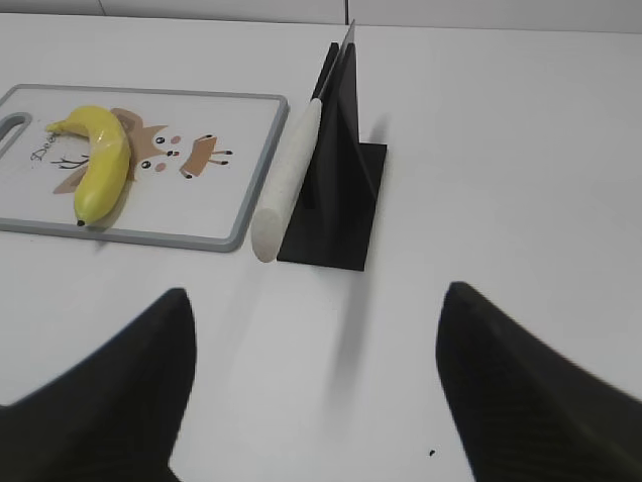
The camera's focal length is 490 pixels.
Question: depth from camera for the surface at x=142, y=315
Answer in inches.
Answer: 4.1 inches

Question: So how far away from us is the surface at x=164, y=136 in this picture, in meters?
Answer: 0.547 meters

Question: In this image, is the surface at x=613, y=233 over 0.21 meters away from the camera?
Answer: yes

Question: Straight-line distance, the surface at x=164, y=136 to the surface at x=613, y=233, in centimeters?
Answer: 45.2 centimeters

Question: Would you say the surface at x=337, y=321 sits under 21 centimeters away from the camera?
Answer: no

